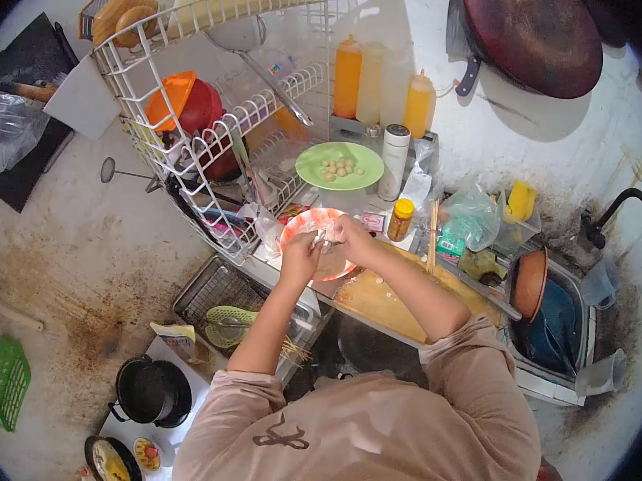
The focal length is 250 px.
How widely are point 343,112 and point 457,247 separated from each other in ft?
1.59

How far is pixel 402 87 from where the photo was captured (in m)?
0.48

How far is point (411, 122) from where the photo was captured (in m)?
0.55

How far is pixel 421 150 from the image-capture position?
0.54 m

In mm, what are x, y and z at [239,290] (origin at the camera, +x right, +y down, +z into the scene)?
(-286, 174, 824)

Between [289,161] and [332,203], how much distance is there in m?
0.17

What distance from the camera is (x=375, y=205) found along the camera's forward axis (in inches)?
27.40

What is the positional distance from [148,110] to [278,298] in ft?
1.55

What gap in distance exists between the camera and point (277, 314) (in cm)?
39.5

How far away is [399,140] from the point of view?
1.741 ft

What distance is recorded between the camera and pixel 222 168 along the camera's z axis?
0.63 metres

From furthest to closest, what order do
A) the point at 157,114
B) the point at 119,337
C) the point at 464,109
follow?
the point at 119,337
the point at 464,109
the point at 157,114

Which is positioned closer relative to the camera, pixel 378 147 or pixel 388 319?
pixel 388 319

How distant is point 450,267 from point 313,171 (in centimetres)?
40.5

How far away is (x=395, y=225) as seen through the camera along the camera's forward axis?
0.58 metres

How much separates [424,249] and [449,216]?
117 millimetres

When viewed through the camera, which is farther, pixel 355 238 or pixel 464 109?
pixel 464 109

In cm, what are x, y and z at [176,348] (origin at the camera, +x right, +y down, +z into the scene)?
(-40.6, 30.4, 55.9)

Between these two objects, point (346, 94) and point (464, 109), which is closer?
point (464, 109)

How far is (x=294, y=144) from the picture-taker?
74.7 centimetres

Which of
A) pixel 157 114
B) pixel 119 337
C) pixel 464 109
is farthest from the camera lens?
pixel 119 337

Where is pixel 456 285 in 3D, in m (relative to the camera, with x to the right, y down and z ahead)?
(0.322, 0.103, 0.514)

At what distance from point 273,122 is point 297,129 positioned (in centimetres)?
9.8
